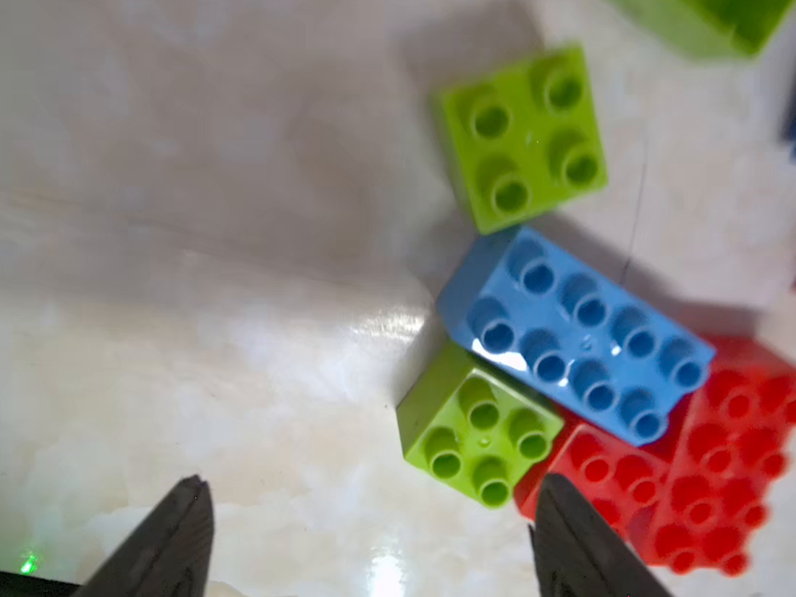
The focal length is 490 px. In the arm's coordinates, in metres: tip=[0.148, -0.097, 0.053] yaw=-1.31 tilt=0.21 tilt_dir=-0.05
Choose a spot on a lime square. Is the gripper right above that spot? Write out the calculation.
Lime square: at (480, 426)
Spot straight below the gripper: (354, 371)
Offset right in the picture ~ 0.031 m
Offset up in the picture ~ -0.003 m
Picture right, in the arm's axes = (cos(yaw), sin(yaw)) = (cos(-1.31), sin(-1.31)) = (0.258, -0.966)
Picture up, in the arm's axes = (-sin(yaw), cos(yaw)) = (0.966, 0.258)
Move = offset right * picture right + offset up * picture up = 0.031 * (0.258, -0.966) + (-0.003) * (0.966, 0.258) = (0.005, -0.031) m
Goal = tip + move = (0.148, -0.097) + (0.005, -0.031) = (0.153, -0.128) m
Length of the move = sqrt(0.005**2 + (-0.031)**2) = 0.031 m
Lined up (within 0.02 m)? 0.031 >= 0.02, so no
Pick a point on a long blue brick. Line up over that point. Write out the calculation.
Long blue brick: at (574, 334)
Spot straight below the gripper: (354, 371)
Offset right in the picture ~ 0.055 m
Offset up in the picture ~ 0.019 m
Picture right, in the arm's axes = (cos(yaw), sin(yaw)) = (cos(-1.31), sin(-1.31)) = (0.258, -0.966)
Picture up, in the arm's axes = (-sin(yaw), cos(yaw)) = (0.966, 0.258)
Move = offset right * picture right + offset up * picture up = 0.055 * (0.258, -0.966) + 0.019 * (0.966, 0.258) = (0.033, -0.048) m
Goal = tip + move = (0.148, -0.097) + (0.033, -0.048) = (0.181, -0.145) m
Length of the move = sqrt(0.033**2 + (-0.048)**2) = 0.058 m
Lined up already (within 0.02 m)? 0.058 >= 0.02, so no
